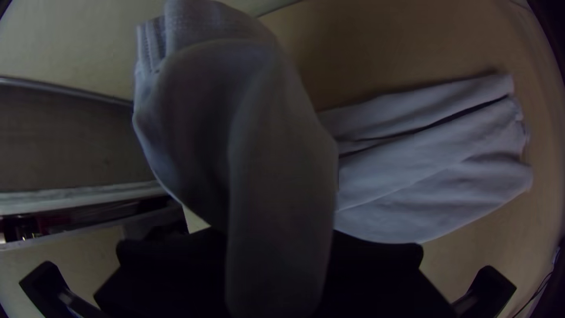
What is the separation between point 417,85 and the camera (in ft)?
0.648

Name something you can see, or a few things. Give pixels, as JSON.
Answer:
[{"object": "held cloth", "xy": [276, 159]}]

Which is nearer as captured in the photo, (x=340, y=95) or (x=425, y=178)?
(x=425, y=178)

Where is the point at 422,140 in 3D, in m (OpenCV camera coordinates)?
(0.179, -0.025, 0.188)

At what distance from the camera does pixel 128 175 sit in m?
0.427

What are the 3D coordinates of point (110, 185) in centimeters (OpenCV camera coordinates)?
(-37.9, 5.7, 37.5)

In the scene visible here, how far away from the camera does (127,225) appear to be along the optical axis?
0.714m

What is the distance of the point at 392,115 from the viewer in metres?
0.204

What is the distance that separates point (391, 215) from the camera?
0.204m

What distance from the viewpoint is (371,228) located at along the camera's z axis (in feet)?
0.703

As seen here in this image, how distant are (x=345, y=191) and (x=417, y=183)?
0.092 metres

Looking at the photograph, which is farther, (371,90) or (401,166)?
(371,90)

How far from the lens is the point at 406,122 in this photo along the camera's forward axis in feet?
0.646

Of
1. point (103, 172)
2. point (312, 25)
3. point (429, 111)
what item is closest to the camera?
point (429, 111)

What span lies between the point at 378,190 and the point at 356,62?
0.165 meters

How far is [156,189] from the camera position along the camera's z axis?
530mm

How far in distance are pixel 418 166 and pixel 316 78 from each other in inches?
6.66

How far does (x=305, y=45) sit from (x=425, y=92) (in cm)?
17.6
